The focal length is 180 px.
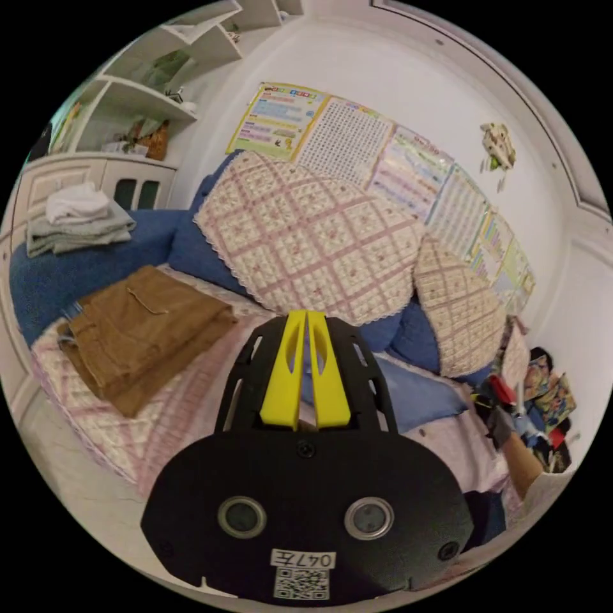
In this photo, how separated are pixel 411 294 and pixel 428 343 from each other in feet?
1.158

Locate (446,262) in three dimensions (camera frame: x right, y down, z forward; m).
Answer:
(0.982, -0.346, 1.027)

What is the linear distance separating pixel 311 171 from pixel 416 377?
1470mm

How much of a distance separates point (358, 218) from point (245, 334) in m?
0.839

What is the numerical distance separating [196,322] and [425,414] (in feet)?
3.713

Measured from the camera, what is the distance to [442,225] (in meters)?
1.337

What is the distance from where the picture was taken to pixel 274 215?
87.2 cm

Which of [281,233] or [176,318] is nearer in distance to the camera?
[176,318]

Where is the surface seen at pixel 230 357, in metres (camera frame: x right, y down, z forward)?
(-0.271, 0.160, 0.586)

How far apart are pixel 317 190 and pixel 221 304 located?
79.9 cm

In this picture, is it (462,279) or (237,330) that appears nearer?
(237,330)

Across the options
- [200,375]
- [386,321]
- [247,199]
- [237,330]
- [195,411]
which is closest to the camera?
[195,411]

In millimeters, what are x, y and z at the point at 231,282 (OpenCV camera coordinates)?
(-398, -151, 880)

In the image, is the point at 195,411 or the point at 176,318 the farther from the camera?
the point at 176,318

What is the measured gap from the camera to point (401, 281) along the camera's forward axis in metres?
0.994

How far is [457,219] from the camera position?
128.2 cm

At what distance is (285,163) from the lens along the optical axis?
890 mm

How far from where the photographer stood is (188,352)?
517 mm

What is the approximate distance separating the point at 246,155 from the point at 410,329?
158.7 cm

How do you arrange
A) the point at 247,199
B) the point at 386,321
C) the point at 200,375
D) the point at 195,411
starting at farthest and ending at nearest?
the point at 386,321
the point at 247,199
the point at 200,375
the point at 195,411

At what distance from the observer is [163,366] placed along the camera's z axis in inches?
16.67

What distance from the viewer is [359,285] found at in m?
0.932

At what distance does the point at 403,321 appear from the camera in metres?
1.101
